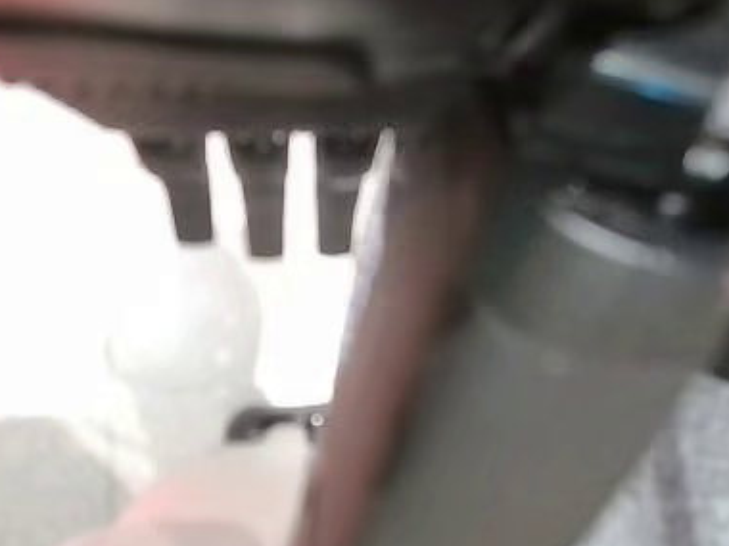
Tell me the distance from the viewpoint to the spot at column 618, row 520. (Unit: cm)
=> That's 49.6 centimeters.
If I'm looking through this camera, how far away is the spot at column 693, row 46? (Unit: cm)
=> 5.1 centimeters or so.
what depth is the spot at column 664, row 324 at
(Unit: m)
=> The spot at column 664, row 324 sits about 0.055 meters away.
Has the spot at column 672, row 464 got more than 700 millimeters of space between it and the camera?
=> nope
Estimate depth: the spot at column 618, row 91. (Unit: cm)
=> 5.1 centimeters, roughly.
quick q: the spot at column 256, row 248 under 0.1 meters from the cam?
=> nope
